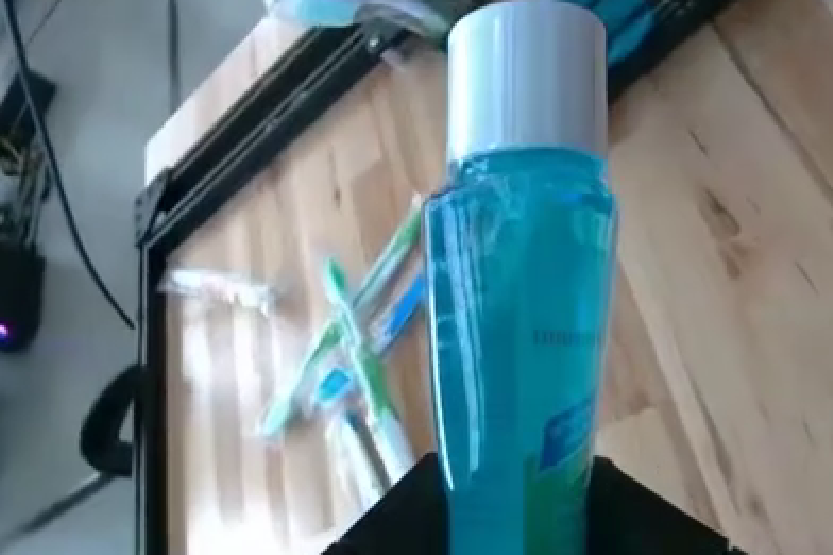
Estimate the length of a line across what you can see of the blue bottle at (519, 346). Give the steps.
Physical span ≈ 2.3 cm
Edge pixels: (430, 346), (604, 346)
Span in the image = 604 - 430 = 174 px
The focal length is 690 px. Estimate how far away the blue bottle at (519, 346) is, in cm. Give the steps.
Distance from the camera = focal length * physical span / span in the image = 690 * 2.3 / 174 = 9.1 cm
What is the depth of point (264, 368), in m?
0.515
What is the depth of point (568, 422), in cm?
8.6
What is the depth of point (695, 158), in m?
0.335
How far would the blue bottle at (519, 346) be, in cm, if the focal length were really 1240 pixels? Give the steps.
Distance from the camera = focal length * physical span / span in the image = 1240 * 2.3 / 174 = 16.4 cm
